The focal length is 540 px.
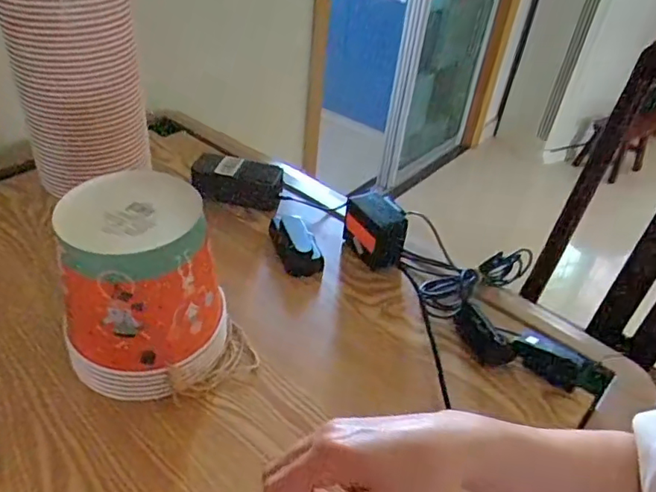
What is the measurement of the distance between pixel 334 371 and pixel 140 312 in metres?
0.220

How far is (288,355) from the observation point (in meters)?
0.588

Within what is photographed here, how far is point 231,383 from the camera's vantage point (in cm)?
54.6

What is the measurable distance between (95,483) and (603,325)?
0.977 meters

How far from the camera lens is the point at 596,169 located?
3.759 feet

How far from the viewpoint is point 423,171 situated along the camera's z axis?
8.047 ft

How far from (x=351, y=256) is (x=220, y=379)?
244 mm

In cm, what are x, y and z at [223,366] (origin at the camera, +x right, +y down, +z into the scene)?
(-10.9, 12.6, 56.0)

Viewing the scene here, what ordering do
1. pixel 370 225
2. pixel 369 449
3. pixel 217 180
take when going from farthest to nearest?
pixel 217 180
pixel 370 225
pixel 369 449

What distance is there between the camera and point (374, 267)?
2.269ft

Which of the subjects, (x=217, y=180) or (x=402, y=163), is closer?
(x=217, y=180)

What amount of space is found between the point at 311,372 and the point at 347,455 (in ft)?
0.850

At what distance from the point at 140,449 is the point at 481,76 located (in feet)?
6.781

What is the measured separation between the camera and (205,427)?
0.504 meters

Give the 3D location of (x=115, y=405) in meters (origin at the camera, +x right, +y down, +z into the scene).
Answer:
(-0.206, 0.154, 0.513)

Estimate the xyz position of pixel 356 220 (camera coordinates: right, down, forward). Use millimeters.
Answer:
(36, -33, 694)

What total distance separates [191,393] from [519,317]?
39.4 cm

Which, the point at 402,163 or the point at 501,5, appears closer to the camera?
the point at 501,5

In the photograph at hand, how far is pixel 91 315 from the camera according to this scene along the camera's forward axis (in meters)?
0.462

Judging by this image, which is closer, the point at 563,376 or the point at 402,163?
the point at 563,376

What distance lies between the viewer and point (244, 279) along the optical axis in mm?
661

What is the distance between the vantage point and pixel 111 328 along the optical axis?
0.469 metres

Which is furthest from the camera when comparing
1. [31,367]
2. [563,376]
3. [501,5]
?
[501,5]
